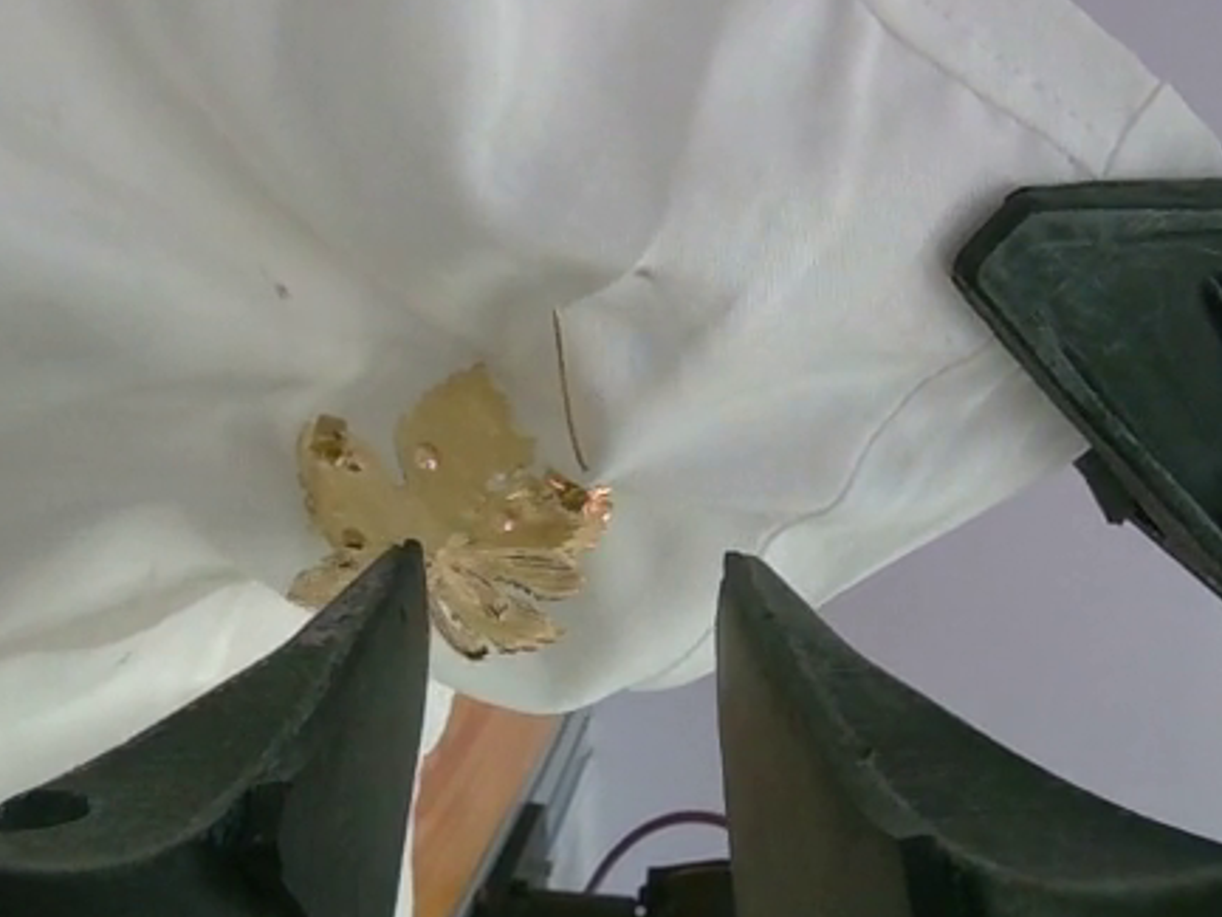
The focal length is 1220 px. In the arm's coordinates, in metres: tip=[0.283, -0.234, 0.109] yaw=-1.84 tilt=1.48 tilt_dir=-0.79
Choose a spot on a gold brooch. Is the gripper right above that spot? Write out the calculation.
Gold brooch: pixel (498, 520)
Going straight down, the gripper lands at: (135, 574)
Gap right in the picture ~ 0.012 m
Gap up in the picture ~ 0.008 m
Picture right, in the arm's axes = (cos(yaw), sin(yaw)) = (cos(-1.84), sin(-1.84)) = (-0.266, -0.964)
Picture up, in the arm's axes = (-sin(yaw), cos(yaw)) = (0.964, -0.266)
Move = gap right * picture right + gap up * picture up = 0.012 * (-0.266, -0.964) + 0.008 * (0.964, -0.266) = (0.005, -0.014) m
Target = tip + move = (0.283, -0.234) + (0.005, -0.014) = (0.288, -0.248) m
Length of the move = sqrt(0.005**2 + (-0.014)**2) = 0.015 m
Lined up (within 0.02 m)? 0.015 < 0.02, so yes
